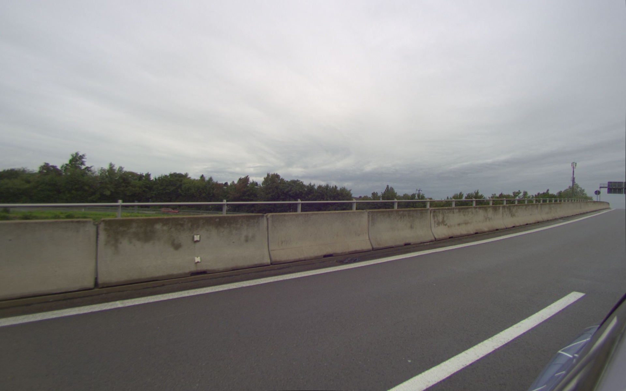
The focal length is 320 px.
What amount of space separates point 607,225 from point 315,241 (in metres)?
16.5

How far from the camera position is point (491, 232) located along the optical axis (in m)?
12.8

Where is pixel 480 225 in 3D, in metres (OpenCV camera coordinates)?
(6.64, 1.27, 12.51)

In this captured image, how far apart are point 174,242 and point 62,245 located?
1.57 m

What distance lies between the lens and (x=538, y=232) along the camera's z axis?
43.4 feet

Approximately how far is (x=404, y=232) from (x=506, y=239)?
4.16 meters

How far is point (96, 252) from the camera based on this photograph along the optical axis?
16.5 ft

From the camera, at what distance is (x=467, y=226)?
11843 millimetres

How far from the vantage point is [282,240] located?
6.96m

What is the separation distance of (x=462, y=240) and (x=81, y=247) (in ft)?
34.7

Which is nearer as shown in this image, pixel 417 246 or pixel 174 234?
pixel 174 234

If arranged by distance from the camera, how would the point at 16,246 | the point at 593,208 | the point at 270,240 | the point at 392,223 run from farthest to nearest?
the point at 593,208, the point at 392,223, the point at 270,240, the point at 16,246

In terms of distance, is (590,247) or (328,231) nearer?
(328,231)

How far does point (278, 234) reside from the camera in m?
6.92

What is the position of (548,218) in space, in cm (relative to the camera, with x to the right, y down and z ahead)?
(1354, 145, 1829)

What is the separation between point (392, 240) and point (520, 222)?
9.95 meters

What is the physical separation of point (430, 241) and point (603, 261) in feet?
13.0

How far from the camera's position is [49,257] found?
4.72 metres

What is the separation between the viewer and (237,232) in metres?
6.38

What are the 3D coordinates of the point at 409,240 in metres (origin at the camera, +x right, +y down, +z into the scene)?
(2.93, 1.37, 9.37)

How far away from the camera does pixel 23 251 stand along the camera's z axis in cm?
457

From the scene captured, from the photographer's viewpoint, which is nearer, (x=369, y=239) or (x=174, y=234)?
(x=174, y=234)

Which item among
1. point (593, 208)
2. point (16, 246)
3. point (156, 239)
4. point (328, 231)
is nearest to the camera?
point (16, 246)
